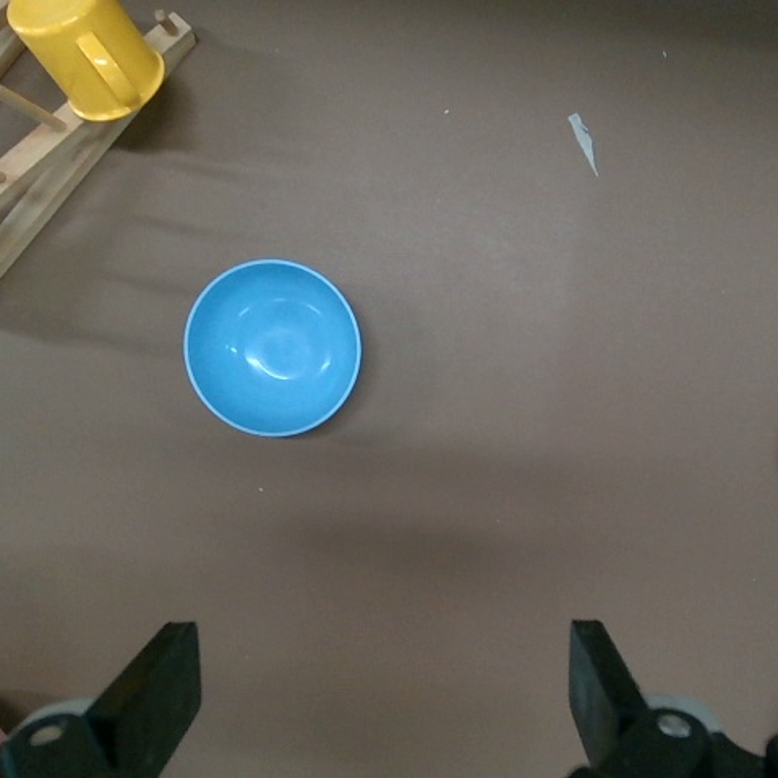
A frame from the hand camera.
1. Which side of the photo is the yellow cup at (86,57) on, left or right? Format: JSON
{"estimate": "left"}
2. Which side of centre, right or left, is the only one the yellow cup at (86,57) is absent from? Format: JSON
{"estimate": "right"}
